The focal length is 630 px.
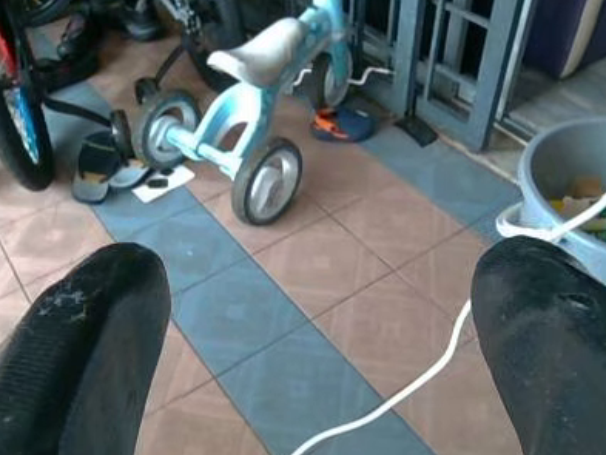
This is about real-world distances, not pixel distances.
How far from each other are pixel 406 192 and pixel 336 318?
0.344m

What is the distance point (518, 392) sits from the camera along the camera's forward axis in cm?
8.5

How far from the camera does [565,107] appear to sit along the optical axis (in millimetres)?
1441

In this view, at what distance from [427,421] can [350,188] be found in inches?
20.63

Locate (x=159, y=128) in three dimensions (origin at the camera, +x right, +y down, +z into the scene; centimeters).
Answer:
(-29.6, -20.4, 129.3)

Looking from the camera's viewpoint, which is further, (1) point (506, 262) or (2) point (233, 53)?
(2) point (233, 53)

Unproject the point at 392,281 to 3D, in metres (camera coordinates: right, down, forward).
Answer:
(0.159, 0.097, 1.127)

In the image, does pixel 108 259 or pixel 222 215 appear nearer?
pixel 108 259

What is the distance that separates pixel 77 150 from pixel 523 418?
56.97 inches

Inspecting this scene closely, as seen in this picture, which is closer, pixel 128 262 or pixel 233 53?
pixel 128 262

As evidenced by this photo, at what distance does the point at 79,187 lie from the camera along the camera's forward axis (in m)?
1.294

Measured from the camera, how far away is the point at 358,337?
1049mm

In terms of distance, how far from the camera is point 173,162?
1347 mm

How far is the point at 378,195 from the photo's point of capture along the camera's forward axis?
128.2 cm

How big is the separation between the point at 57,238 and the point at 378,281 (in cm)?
63.5

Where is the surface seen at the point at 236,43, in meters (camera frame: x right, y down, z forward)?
(-0.144, -0.397, 1.362)

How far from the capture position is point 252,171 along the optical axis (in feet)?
3.683

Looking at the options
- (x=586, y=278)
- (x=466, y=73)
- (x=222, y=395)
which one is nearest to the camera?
(x=586, y=278)

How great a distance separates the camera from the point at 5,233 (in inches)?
49.00

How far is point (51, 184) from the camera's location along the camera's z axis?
1.343 m

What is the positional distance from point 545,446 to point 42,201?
1363 mm

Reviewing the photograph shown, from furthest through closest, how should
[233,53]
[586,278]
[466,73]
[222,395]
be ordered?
[466,73] > [233,53] > [222,395] > [586,278]

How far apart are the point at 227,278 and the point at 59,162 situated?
1.731 ft
